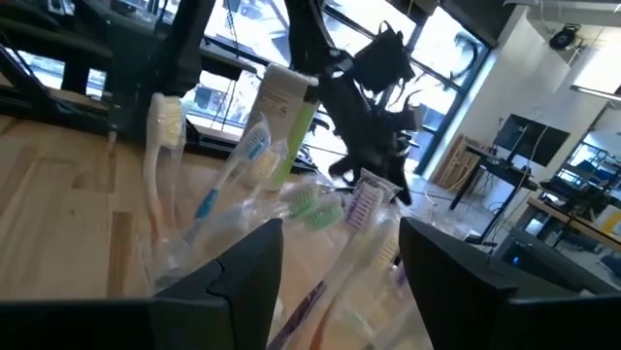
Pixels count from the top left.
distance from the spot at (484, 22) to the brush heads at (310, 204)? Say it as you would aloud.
Five hundred forty-three centimetres.

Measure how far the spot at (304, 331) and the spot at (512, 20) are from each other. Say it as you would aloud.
Five hundred seventy-six centimetres.

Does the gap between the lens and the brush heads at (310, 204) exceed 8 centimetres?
Yes.

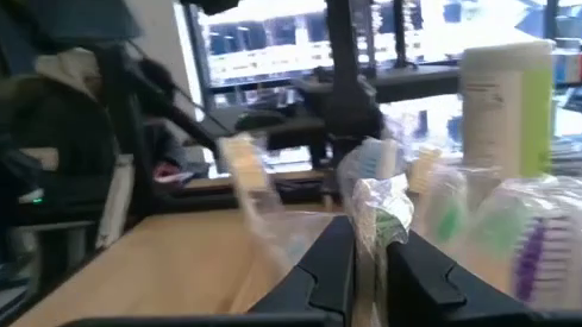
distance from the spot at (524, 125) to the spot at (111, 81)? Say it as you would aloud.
Fifty-eight centimetres.

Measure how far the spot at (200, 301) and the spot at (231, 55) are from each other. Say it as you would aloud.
Three hundred ten centimetres.

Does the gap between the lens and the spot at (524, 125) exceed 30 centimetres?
Yes.

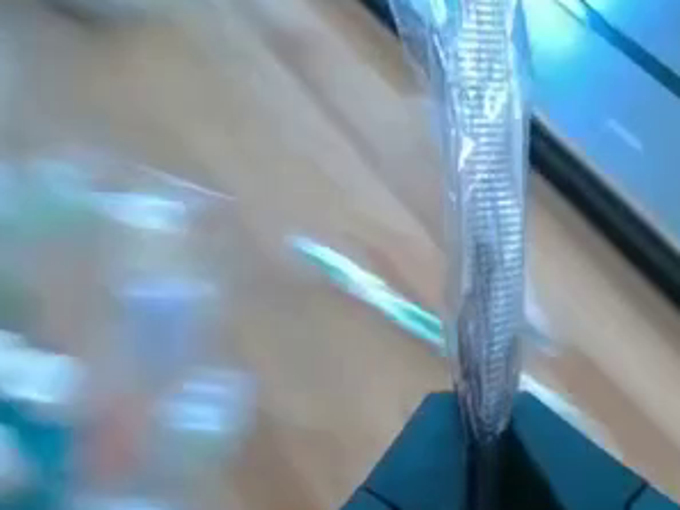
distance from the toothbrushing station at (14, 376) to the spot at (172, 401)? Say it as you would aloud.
Eight centimetres.

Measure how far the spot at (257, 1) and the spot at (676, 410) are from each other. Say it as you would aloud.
Forty-three centimetres.

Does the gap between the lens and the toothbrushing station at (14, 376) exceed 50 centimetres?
No.

